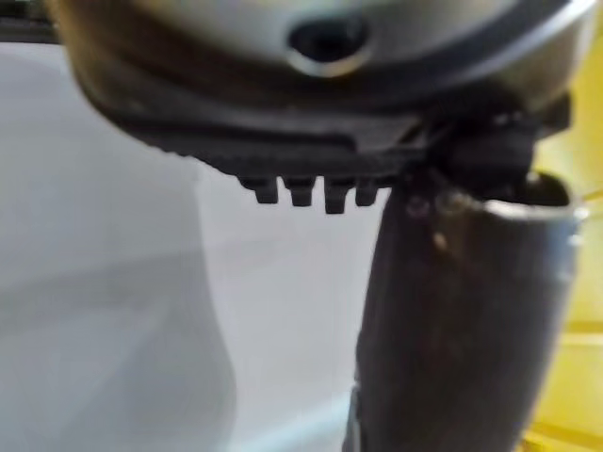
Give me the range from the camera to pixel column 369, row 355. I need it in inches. about 2.4 in
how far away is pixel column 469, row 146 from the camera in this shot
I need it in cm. about 4.5 cm
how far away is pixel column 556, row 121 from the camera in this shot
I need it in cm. about 11.4 cm
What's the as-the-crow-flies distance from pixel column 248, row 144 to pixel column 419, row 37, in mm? about 33 mm
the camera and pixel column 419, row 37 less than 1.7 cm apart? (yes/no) no
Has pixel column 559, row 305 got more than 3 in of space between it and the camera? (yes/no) no
